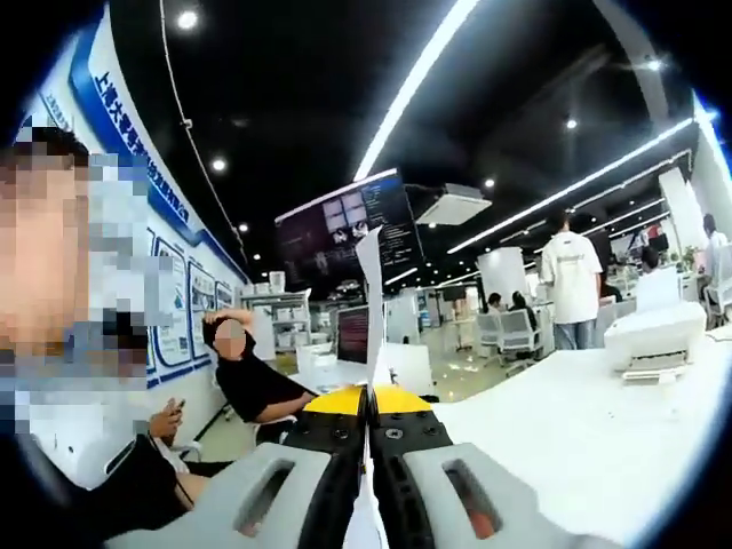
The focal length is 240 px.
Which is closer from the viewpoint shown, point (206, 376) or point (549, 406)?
point (549, 406)

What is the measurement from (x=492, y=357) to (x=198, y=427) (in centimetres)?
441.7

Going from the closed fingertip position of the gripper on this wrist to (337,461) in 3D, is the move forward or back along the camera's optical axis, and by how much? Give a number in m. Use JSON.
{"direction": "back", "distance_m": 0.074}

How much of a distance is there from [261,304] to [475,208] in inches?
177.04

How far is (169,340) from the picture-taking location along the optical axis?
1509mm

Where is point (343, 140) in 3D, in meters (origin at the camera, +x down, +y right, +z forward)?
(-1.426, -0.236, 2.202)

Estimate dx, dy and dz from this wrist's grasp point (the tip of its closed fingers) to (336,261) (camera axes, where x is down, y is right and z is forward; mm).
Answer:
(-119, -127, 806)

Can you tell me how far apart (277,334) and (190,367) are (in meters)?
2.811

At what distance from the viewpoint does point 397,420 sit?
0.073m

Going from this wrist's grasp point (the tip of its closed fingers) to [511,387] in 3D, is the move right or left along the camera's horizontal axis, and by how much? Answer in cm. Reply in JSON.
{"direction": "right", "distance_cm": 51.2}

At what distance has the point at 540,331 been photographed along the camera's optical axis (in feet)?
8.415

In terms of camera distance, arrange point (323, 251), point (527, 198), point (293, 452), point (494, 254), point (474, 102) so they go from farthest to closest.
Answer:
point (494, 254) → point (527, 198) → point (474, 102) → point (323, 251) → point (293, 452)

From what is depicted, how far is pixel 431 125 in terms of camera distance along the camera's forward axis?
2063 millimetres

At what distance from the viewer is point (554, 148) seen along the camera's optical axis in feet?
6.863

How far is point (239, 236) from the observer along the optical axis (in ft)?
12.897

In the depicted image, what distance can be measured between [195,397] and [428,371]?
2.355m

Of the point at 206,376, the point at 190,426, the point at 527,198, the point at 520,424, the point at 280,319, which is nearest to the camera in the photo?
the point at 520,424

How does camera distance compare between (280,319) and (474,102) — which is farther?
(280,319)

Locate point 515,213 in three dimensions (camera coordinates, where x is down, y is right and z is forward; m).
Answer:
(-1.239, 2.861, 3.885)

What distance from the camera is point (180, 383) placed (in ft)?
4.955

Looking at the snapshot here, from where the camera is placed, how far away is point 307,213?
950 millimetres

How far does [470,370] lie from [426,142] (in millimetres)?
3457

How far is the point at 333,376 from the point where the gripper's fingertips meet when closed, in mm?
749

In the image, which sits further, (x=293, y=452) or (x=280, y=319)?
(x=280, y=319)

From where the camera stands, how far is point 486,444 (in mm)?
397

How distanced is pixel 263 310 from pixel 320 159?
3.520m

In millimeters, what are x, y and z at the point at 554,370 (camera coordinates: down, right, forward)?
(363, 737, 681)
